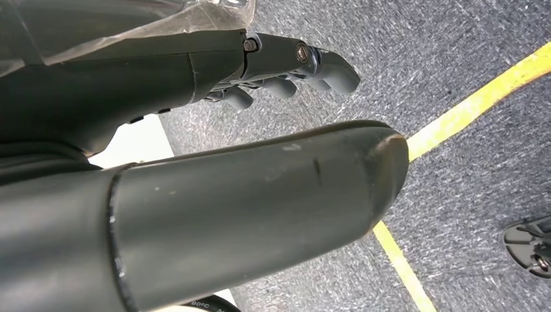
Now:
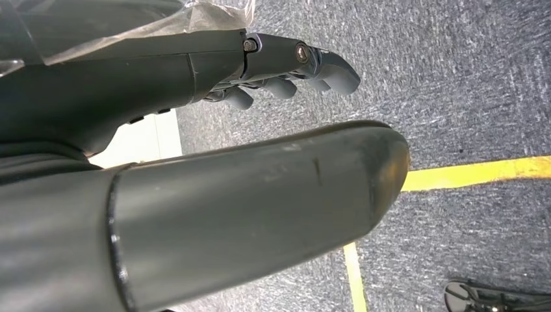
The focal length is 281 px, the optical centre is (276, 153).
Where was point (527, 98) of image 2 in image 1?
[483, 15]
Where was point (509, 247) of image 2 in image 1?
[545, 163]
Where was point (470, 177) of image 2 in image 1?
[470, 111]
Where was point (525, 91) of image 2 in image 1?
[479, 11]
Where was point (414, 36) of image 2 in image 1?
[361, 16]
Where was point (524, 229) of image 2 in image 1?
[548, 136]
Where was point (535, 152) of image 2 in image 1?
[517, 57]
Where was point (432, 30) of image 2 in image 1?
[374, 3]
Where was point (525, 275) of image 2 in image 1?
out of view
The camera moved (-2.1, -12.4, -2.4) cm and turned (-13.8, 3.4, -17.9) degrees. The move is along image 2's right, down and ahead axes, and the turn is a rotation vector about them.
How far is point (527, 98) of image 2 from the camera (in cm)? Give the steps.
Same point in image 1: (483, 15)
Lens distortion: small
With the camera's turn undone = (483, 15) rotated by (13.8, -3.4, 17.9) degrees = (528, 8)
Shift in y = 8 - 98 = -90 px
Pixels from centre = 8 - 153 = -145 px
Depth = (focal length · move down - pixels from centre · move ahead) / shift = (281 · (-12.4) - (-145) · (-2.4)) / (-90) = (-3484.4 - 348) / (-90) = -3832.4 / (-90) = 42.6 cm
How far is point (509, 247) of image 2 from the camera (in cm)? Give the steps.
Same point in image 1: (545, 163)
Lens distortion: small
With the camera's turn undone = (545, 163) rotated by (13.8, -3.4, 17.9) degrees = (507, 172)
Shift in y = 172 - 247 = -75 px
Pixels from centre = 172 - 153 = 19 px
Depth = (focal length · move down - pixels from centre · move ahead) / shift = (281 · (-12.4) - 19 · (-2.4)) / (-75) = (-3484.4 - (-45.6)) / (-75) = -3438.8 / (-75) = 45.9 cm
